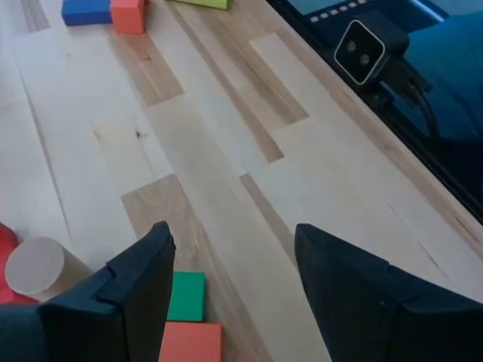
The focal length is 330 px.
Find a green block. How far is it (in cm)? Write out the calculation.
Pixel: (188, 281)
Edge pixels: (184, 320), (189, 271)
Size in pixels = √((189 − 184)² + (320 − 271)²) = 49 px
Real size ≈ 2.9 cm
Depth = focal length × real size / size in pixels = 330 × 2.9 / 49 = 19.5 cm
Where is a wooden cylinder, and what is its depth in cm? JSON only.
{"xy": [45, 270], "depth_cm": 16.5}
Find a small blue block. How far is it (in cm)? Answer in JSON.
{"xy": [93, 15], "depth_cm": 33.8}
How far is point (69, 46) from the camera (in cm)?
33.4
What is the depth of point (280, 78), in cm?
31.1
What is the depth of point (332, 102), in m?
0.297
